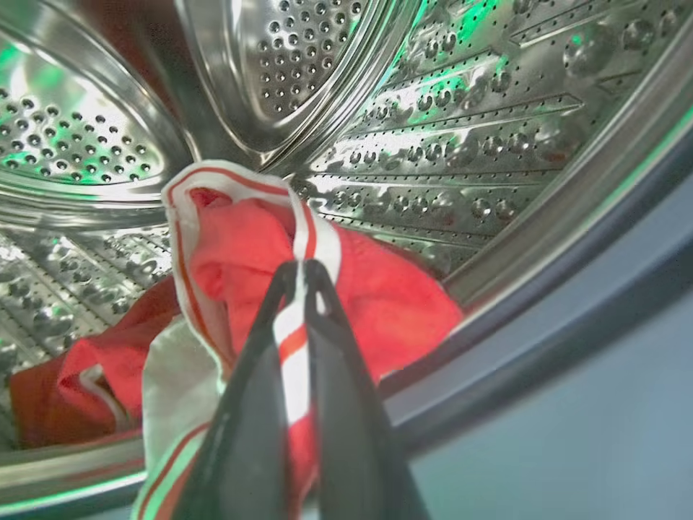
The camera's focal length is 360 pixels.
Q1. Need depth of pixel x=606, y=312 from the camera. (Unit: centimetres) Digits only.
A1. 13.0

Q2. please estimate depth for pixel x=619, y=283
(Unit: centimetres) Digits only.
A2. 12.6

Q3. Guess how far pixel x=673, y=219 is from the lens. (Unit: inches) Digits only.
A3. 4.7

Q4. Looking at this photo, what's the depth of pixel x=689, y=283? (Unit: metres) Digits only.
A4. 0.116

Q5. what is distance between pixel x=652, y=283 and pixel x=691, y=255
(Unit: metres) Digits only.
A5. 0.013

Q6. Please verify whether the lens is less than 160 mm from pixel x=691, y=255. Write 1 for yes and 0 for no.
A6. 1

